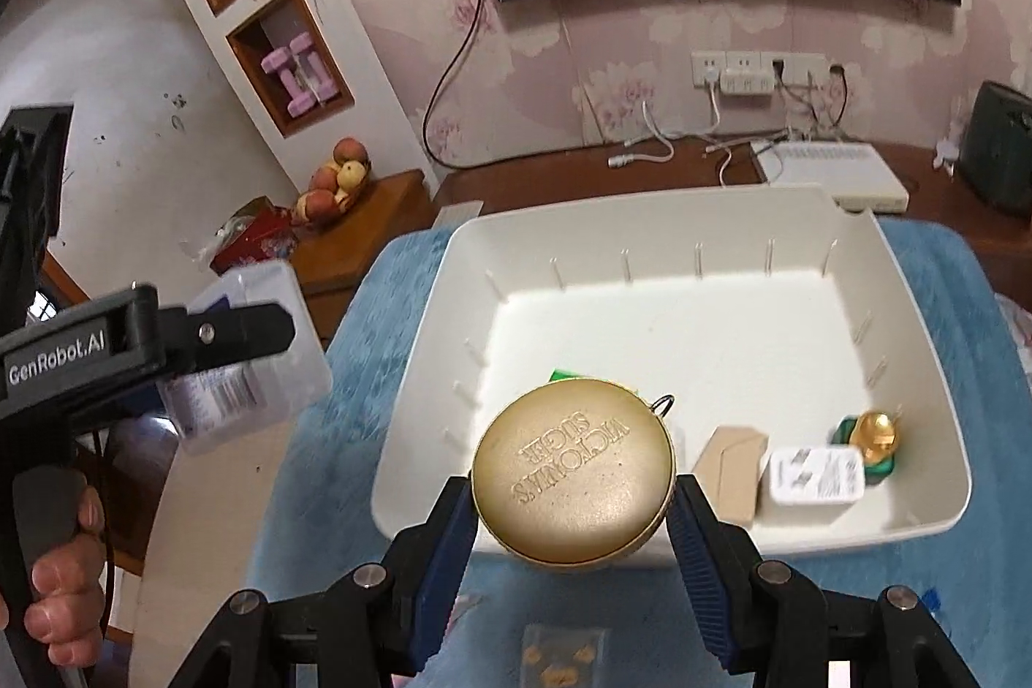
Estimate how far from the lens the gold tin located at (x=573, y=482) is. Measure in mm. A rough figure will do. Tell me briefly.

104 mm, roughly.

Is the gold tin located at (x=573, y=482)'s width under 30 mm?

no

